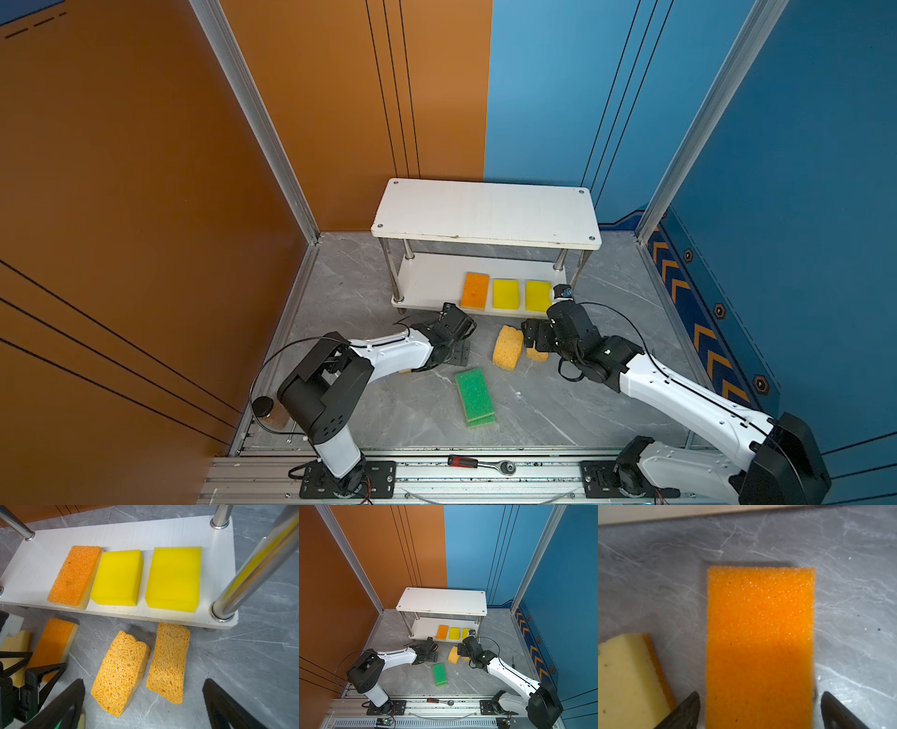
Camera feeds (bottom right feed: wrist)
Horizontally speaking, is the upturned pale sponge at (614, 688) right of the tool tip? No
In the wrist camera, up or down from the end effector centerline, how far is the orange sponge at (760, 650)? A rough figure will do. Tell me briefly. Roughly 0.04 m up.
